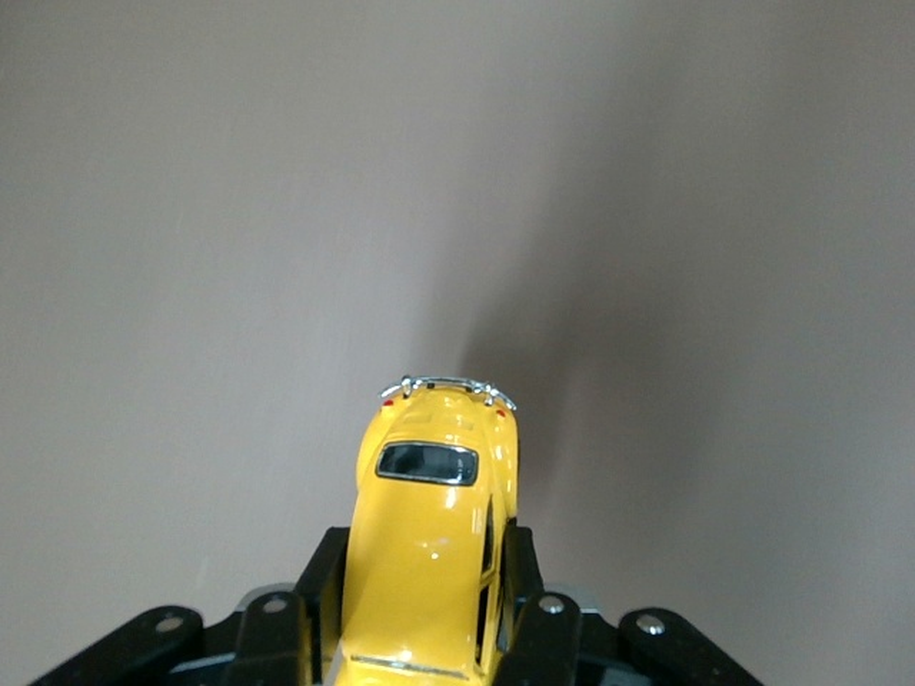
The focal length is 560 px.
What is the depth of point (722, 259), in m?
0.304
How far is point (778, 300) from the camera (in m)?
0.306
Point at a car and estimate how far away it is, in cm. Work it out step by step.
Pixel: (436, 463)
Opposite edges: (351, 526), (500, 543)
Span in pixels = √((500 - 351)² + (543 - 526)²) = 150 px
Actual span ≈ 3.9 cm
Distance from the camera = focal length · actual span / span in pixels = 560 · 3.9 / 150 = 14.6 cm
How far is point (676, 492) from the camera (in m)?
0.309
